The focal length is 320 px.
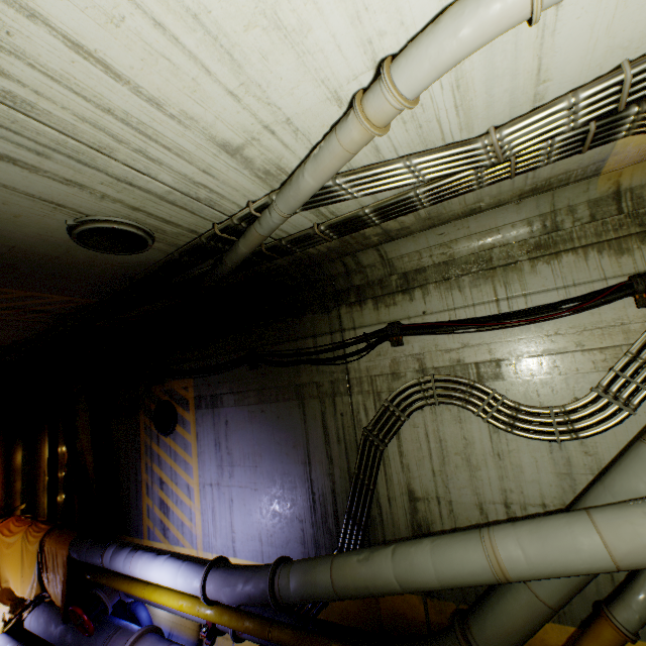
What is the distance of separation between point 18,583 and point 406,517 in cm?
987

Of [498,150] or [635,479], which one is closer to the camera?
[498,150]

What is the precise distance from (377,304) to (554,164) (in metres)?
2.87

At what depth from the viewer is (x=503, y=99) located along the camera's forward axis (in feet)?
8.13

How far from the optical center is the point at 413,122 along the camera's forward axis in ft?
8.52

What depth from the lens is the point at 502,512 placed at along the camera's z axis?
431cm

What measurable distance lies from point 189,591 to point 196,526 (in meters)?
1.75

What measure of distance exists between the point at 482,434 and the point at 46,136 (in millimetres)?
5536

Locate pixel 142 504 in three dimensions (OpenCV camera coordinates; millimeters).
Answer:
(-4439, 4463, 7957)

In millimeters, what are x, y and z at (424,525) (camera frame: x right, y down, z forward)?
(1497, 2986, 4766)

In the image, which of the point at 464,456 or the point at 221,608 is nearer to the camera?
the point at 464,456

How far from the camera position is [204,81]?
2.03 m

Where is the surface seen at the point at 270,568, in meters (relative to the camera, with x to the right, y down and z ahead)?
(-0.77, 3.55, 4.67)

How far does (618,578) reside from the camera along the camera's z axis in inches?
146

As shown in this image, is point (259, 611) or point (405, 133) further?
point (259, 611)

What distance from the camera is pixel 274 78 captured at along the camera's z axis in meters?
2.07

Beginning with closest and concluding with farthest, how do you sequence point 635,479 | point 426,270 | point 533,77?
point 533,77
point 635,479
point 426,270

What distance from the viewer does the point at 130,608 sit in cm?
744

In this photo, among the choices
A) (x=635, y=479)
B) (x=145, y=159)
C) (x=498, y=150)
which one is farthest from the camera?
(x=635, y=479)

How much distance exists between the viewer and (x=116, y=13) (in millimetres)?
1622

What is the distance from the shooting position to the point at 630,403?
3.73 m

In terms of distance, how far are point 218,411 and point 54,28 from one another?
6.39m

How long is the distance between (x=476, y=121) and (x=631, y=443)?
3.99 meters
